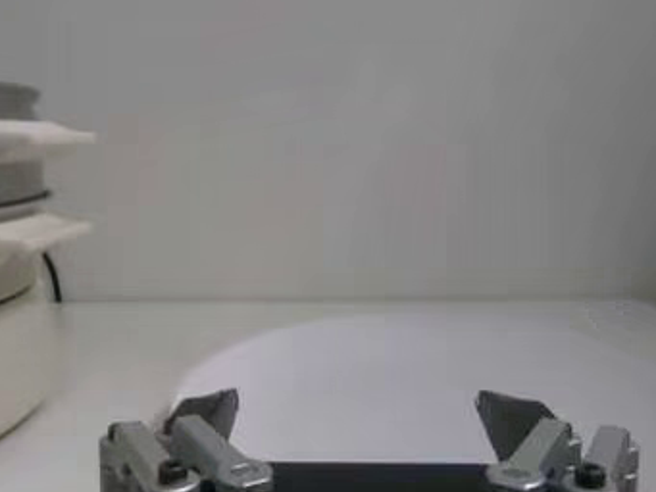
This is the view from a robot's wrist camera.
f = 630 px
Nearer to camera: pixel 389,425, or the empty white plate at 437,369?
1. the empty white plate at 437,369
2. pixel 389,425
2.
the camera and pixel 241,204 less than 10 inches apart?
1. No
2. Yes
1.
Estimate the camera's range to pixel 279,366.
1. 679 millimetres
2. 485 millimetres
2.
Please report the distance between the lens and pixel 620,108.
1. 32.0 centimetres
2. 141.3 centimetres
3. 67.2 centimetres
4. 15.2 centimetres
3.
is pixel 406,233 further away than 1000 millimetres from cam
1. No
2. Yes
1.
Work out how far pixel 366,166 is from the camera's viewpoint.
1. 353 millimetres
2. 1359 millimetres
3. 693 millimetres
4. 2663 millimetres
3.
